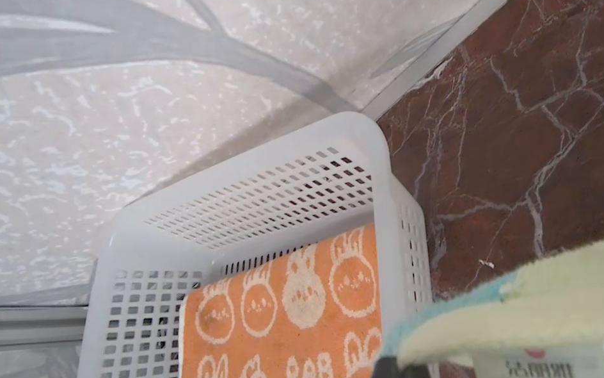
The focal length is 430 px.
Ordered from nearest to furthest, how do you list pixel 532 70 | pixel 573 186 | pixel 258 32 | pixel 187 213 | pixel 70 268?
1. pixel 573 186
2. pixel 532 70
3. pixel 258 32
4. pixel 187 213
5. pixel 70 268

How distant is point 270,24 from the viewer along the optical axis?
33.8cm

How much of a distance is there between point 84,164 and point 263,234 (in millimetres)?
158

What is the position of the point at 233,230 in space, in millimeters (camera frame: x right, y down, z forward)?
(-59, 36, 453)

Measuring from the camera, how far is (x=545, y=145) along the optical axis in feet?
0.886

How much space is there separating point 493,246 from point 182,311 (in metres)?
0.320

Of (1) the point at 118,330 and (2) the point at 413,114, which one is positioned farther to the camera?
(1) the point at 118,330

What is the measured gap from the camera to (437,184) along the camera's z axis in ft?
1.086

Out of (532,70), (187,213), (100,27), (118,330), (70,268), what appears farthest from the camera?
(70,268)

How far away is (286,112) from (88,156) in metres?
0.163

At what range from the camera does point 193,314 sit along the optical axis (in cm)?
47.7

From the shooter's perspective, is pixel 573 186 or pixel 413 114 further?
pixel 413 114

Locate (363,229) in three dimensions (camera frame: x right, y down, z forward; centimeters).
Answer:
(5.1, 2.9, 34.2)

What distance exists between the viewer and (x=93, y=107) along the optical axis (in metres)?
0.368

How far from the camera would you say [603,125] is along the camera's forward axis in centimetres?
24.3

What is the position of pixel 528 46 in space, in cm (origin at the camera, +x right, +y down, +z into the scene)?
(17.1, -10.0, 29.0)

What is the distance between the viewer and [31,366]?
0.565 meters

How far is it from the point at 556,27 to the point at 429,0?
0.365 feet

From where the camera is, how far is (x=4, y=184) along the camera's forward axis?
413 mm

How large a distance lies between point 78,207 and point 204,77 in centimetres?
17.9

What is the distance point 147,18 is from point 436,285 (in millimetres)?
269

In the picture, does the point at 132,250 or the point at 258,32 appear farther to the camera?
the point at 132,250

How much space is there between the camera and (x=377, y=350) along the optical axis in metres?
0.324
